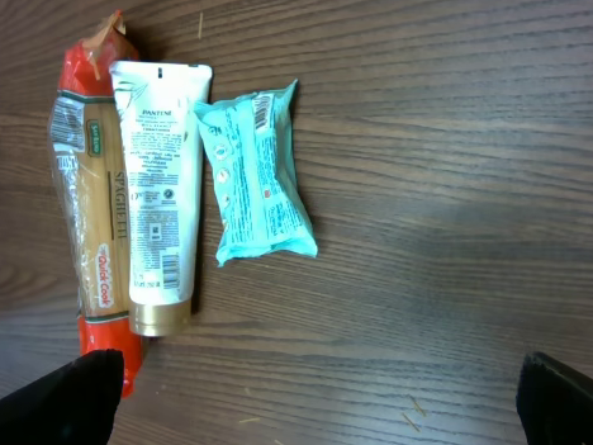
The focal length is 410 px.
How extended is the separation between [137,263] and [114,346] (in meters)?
0.077

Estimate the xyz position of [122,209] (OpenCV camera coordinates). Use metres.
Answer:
(-0.139, -0.010, 0.337)

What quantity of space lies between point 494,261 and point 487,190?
4.7cm

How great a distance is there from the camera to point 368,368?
0.304 metres

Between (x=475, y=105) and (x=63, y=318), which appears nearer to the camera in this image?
(x=475, y=105)

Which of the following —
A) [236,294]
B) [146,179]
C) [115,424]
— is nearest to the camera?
[146,179]

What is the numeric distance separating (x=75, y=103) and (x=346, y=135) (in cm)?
20.7

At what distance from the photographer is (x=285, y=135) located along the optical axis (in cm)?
30.3

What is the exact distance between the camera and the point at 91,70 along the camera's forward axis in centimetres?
31.2

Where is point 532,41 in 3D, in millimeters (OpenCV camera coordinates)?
(146, -112, 244)

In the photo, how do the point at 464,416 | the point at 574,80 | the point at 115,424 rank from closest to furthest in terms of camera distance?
the point at 574,80
the point at 464,416
the point at 115,424

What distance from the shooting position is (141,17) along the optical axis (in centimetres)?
36.0

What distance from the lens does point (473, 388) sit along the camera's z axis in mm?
274

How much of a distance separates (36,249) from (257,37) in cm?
31.8

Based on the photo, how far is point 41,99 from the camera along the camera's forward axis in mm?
417

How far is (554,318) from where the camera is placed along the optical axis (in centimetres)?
25.1

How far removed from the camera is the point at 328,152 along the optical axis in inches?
11.90

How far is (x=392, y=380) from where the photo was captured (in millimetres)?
297

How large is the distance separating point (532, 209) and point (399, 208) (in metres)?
0.084

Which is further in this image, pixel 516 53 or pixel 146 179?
pixel 146 179

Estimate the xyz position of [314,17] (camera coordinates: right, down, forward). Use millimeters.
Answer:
(14, -150, 298)

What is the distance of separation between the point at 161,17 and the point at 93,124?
0.111 m

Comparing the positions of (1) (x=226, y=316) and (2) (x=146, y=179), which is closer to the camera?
(2) (x=146, y=179)
